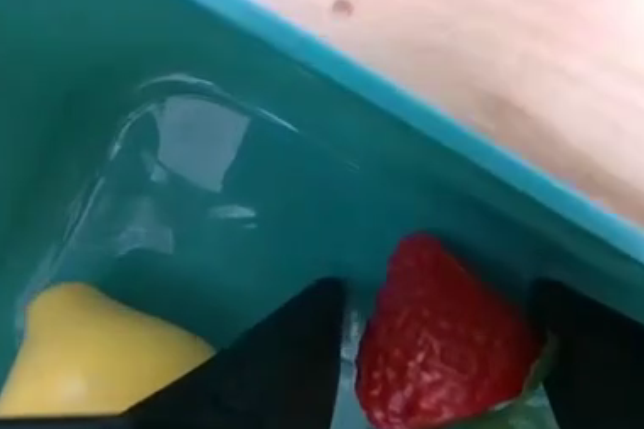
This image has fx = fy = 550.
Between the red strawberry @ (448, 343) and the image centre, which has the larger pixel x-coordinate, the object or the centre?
the object

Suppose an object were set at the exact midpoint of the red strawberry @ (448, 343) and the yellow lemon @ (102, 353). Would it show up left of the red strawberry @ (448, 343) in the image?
yes

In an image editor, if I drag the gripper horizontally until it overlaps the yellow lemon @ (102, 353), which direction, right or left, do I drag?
left

